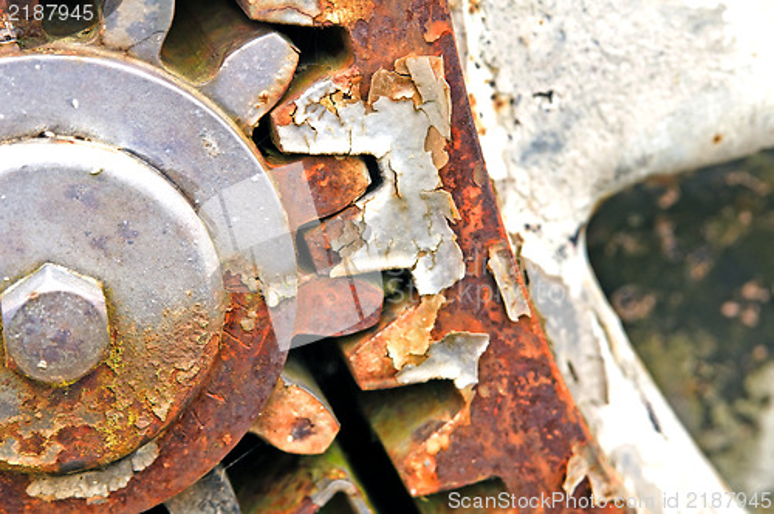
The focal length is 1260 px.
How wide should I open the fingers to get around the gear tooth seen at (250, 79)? 2 centimeters
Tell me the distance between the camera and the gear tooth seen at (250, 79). 37 centimeters
